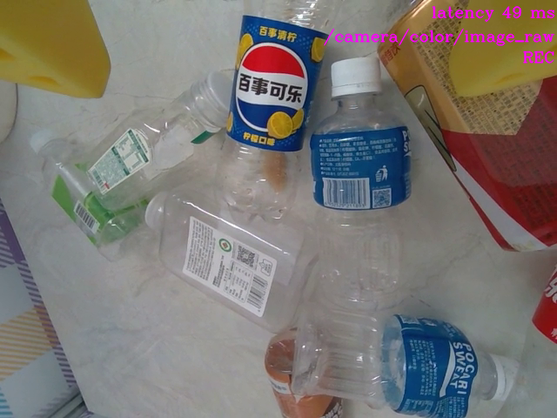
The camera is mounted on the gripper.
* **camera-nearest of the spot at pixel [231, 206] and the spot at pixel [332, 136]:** The spot at pixel [332, 136]
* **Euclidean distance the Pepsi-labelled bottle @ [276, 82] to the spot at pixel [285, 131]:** 3.2 centimeters
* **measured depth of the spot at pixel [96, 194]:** 31.4 centimeters
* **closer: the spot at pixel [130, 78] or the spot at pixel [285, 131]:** The spot at pixel [285, 131]
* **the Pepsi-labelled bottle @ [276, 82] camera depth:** 20.9 centimeters
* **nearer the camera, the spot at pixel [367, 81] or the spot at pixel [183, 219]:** The spot at pixel [367, 81]
